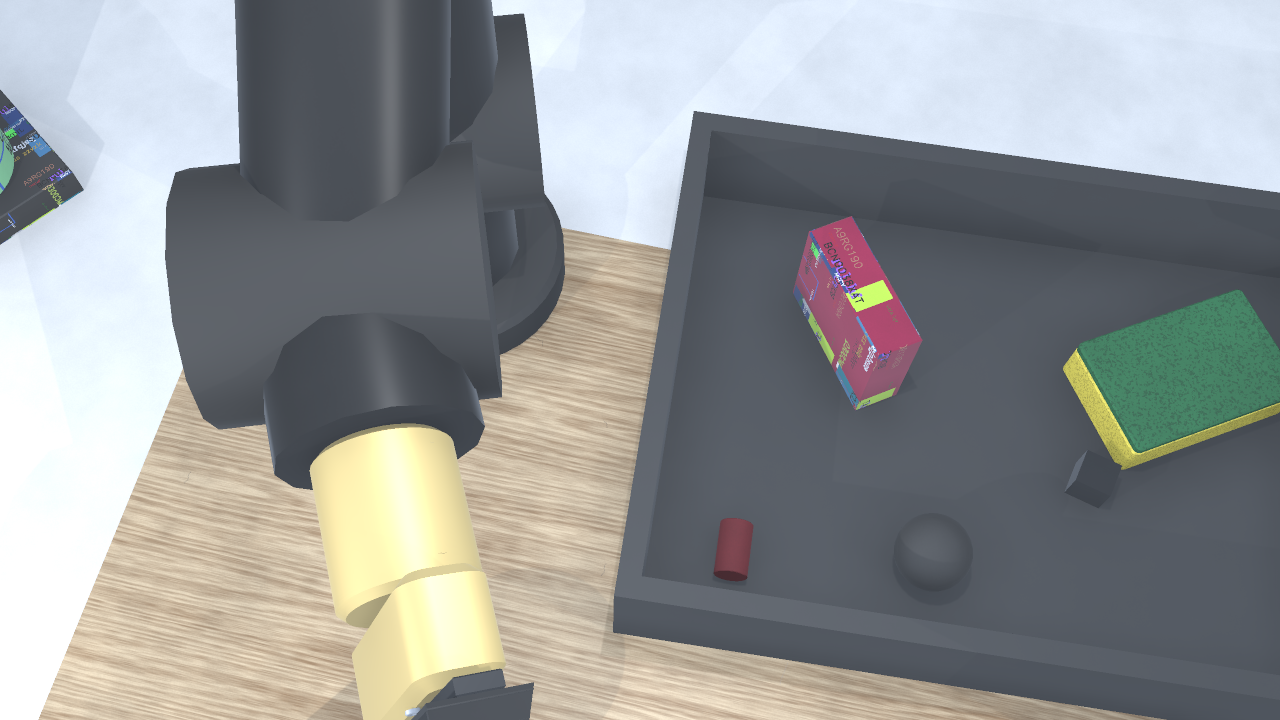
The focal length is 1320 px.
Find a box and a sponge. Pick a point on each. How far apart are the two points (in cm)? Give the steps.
Box: pixel (855, 313), depth ~ 73.2 cm
Sponge: pixel (1178, 378), depth ~ 76.5 cm
Difference in the image plane ~ 19.6 cm
Depth difference = 76.5 - 73.2 = 3.3 cm
Total distance = sqrt(difference in the image plane**2 + depth difference**2) = sqrt(19.6**2 + 3.3**2) = 19.9 cm
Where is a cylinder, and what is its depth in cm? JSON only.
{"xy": [733, 549], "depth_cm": 73.0}
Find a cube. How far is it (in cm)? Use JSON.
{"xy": [1093, 479], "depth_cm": 75.0}
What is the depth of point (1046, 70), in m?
0.905
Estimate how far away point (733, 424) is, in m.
0.782
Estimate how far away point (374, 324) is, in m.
0.459
